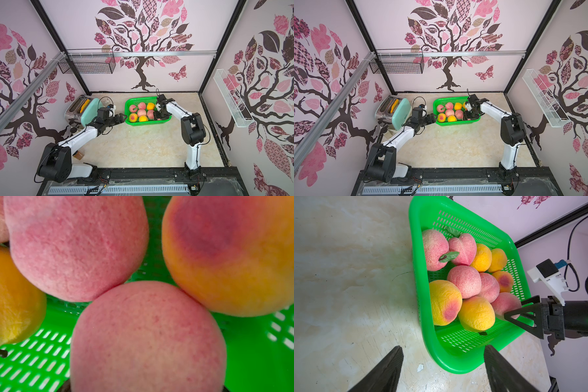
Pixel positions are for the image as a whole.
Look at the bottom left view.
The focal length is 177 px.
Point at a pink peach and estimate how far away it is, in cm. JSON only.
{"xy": [147, 366], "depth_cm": 6.8}
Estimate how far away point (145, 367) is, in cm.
6.8
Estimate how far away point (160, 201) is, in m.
0.128
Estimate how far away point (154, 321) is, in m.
0.073
